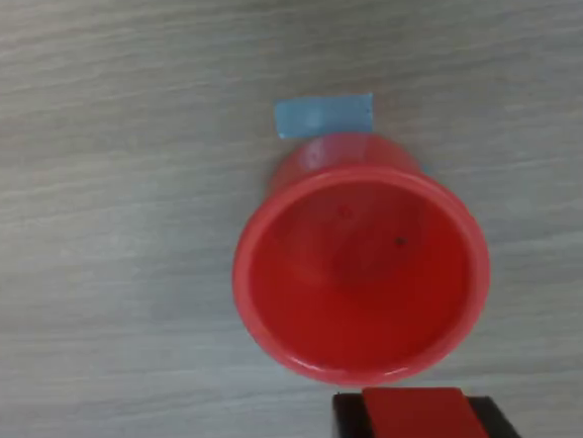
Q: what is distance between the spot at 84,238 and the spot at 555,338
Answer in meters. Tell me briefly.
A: It comes to 0.247 meters.
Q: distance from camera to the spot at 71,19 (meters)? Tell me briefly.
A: 0.264 meters, roughly.
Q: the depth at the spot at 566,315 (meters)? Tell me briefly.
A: It's 0.321 meters away.
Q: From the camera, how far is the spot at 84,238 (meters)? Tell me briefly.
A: 0.307 meters.
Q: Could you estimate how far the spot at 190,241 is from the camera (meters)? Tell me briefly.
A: Maybe 0.307 meters.
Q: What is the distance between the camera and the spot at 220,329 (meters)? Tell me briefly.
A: It's roughly 0.328 meters from the lens.
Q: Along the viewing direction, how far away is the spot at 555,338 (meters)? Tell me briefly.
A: The spot at 555,338 sits about 0.327 meters away.
